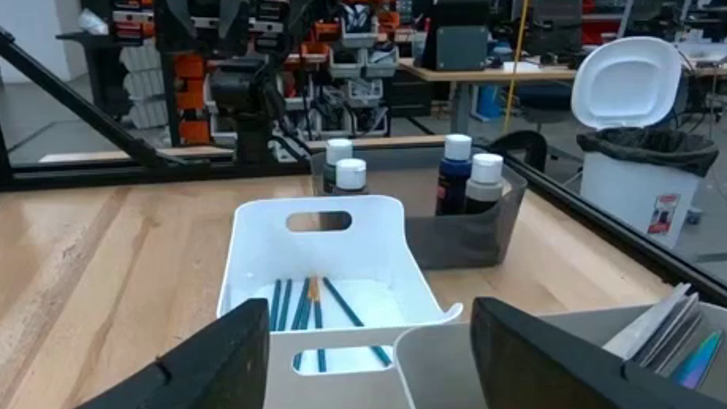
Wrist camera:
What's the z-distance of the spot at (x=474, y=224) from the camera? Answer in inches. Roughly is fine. about 19 in
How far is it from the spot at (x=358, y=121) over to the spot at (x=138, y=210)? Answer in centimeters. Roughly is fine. about 188 cm
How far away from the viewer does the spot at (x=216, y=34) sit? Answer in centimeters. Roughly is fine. about 53 cm
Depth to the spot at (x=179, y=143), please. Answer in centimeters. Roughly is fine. about 270 cm
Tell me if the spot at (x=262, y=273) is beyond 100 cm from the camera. no
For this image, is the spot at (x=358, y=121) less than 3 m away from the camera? yes
